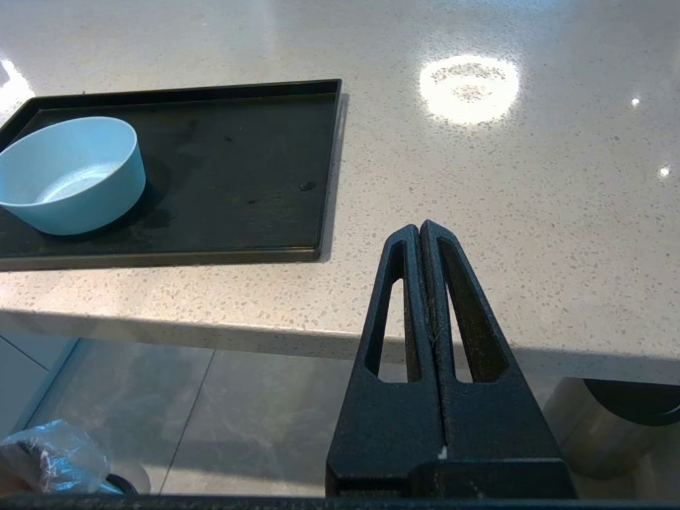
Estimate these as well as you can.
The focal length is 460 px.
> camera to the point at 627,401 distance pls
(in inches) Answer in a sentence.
The point at 627,401 lies at roughly 28.2 inches from the camera.
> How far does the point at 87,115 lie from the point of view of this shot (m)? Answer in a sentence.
Along the camera's viewing axis, the point at 87,115 is 0.517 meters out.
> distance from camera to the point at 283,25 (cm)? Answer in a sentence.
From the viewpoint of this photo, the point at 283,25 is 61.8 centimeters away.
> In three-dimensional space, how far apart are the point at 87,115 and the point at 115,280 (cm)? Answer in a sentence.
The distance separating the point at 87,115 and the point at 115,280 is roughly 25.4 centimeters.
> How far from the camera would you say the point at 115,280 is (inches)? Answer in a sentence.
The distance between the lens and the point at 115,280 is 14.1 inches.
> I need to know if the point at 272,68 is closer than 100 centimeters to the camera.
yep
